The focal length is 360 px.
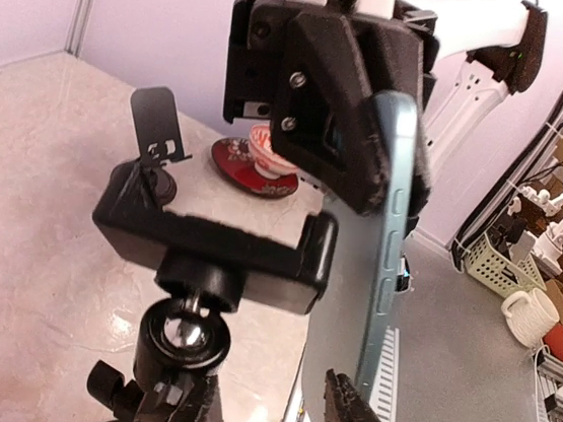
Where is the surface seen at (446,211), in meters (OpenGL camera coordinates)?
(0.354, -0.001, -0.714)

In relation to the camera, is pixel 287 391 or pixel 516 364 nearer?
pixel 287 391

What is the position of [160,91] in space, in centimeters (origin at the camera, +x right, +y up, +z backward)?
(-14.7, 14.7, -40.7)

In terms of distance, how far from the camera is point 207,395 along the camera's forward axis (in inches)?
3.15

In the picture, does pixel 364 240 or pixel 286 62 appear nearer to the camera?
pixel 364 240

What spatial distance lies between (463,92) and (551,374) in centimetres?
60.8

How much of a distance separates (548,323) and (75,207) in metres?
0.82

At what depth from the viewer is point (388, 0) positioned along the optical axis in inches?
5.73

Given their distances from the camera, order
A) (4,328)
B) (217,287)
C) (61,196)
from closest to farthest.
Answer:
(217,287), (4,328), (61,196)

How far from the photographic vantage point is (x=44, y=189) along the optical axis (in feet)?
1.20

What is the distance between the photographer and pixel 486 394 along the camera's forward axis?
435 millimetres

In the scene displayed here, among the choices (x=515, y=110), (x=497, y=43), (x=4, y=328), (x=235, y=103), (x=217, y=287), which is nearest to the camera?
(x=217, y=287)

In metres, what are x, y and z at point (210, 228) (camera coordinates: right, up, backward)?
(-0.021, -0.005, -0.106)

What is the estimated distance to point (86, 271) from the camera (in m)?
0.32

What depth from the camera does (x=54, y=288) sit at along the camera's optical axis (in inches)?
11.32

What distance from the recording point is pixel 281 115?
5.92 inches

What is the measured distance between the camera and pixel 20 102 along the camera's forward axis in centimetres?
46.2

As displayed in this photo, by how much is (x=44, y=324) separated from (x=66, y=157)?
25.6cm

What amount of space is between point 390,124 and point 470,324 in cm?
60.0

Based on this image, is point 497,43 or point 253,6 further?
point 497,43

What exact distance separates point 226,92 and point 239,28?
0.03 m

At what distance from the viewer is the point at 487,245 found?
0.66 meters

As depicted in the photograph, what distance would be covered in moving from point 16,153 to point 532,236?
1.07 meters
